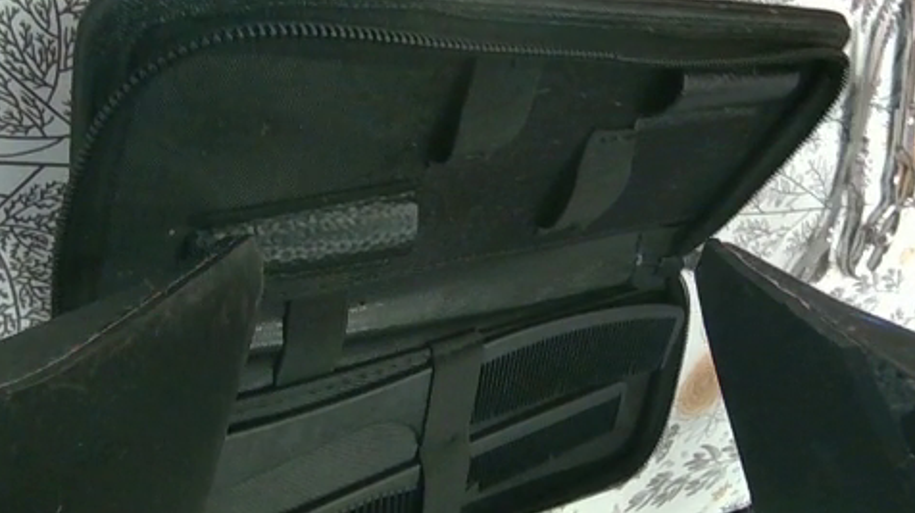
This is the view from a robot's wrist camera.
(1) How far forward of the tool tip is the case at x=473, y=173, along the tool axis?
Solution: 4.0 cm
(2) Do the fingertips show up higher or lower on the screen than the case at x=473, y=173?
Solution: lower
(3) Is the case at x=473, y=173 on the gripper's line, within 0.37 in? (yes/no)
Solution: no
